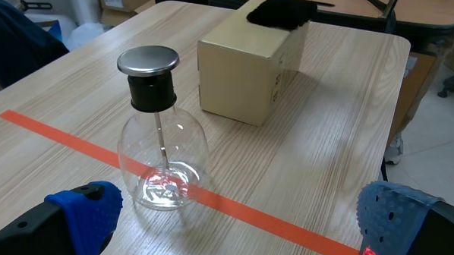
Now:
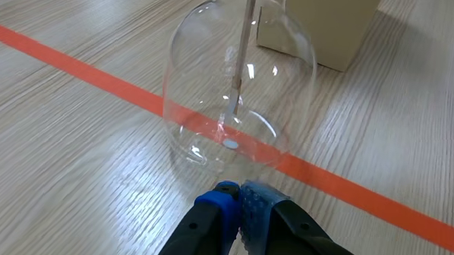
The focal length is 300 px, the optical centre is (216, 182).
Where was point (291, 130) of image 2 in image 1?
[214, 175]
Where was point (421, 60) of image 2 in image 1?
[322, 110]
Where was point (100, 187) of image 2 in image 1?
hidden
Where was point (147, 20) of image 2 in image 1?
[125, 101]
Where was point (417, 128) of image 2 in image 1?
[305, 164]
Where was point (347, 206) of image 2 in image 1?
[241, 222]
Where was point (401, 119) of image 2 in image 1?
[295, 159]
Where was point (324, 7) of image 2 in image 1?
[235, 88]
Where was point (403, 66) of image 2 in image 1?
[307, 117]
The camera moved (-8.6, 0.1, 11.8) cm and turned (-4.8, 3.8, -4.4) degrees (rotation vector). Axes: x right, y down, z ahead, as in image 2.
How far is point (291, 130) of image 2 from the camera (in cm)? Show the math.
Match in image 1: (214, 175)
Lens distortion: small
Corrected for the turn = (214, 175) rotated by (4.8, -3.8, 4.4) degrees = (196, 149)
Parallax in x = 196 − 291 = -95 px
Pixels from centre = 196 − 216 = -20 px
Depth = (focal length × move right − pixels from centre × move ahead) ÷ parallax = (300 × (-8.6) − (-20) × 11.8) ÷ (-95) = (-2580 − (-236)) ÷ (-95) = -2344 ÷ (-95) = 24.7 cm
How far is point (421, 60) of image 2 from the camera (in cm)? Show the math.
Match in image 1: (322, 110)
Lens distortion: small
Corrected for the turn = (322, 110) rotated by (4.8, -3.8, 4.4) degrees = (308, 92)
Parallax in x = 308 − 421 = -113 px
Pixels from centre = 308 − 216 = 92 px
Depth = (focal length × move right − pixels from centre × move ahead) ÷ parallax = (300 × (-8.6) − 92 × 11.8) ÷ (-113) = (-2580 − 1085.6) ÷ (-113) = -3665.6 ÷ (-113) = 32.4 cm
